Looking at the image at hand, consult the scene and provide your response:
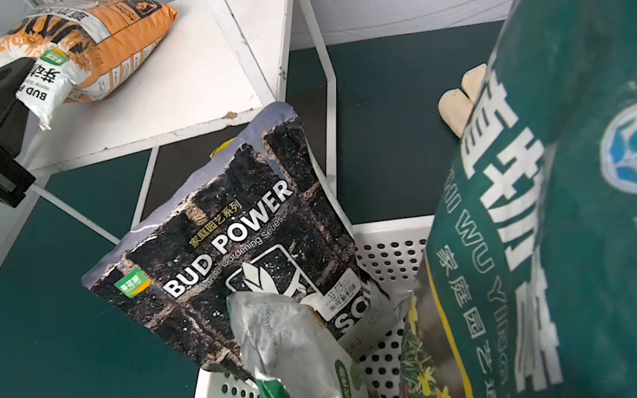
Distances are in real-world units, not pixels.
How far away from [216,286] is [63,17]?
0.848 ft

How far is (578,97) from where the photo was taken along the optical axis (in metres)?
0.10

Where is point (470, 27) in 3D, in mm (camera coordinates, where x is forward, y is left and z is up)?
(558, -200, 211)

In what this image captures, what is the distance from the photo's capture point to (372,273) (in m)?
0.37

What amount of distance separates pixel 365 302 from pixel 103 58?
29.9 centimetres

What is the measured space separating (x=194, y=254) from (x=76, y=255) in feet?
1.35

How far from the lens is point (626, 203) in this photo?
8.2 cm

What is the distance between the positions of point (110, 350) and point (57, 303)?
0.14 metres

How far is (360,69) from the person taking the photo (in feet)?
1.90

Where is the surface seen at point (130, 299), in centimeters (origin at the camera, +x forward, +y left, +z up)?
(24.9, 12.6, -6.3)

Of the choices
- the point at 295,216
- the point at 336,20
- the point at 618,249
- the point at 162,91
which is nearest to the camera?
the point at 618,249

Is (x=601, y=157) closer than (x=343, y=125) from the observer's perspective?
Yes

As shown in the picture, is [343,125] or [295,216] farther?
[343,125]

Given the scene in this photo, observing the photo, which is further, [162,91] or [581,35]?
[162,91]

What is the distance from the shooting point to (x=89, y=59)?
12.76 inches

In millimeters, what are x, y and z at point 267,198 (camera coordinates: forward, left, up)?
(268, 36, 0)

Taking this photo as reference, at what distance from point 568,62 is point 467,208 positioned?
54 millimetres

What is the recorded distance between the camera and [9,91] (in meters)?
0.28

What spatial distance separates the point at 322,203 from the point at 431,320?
13.6 cm

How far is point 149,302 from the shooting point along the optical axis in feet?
0.84

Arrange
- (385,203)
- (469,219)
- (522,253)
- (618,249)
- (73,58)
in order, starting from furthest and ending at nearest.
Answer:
(385,203) > (73,58) > (469,219) > (522,253) > (618,249)

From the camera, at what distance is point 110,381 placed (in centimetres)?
42.9

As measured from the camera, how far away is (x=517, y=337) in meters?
0.11
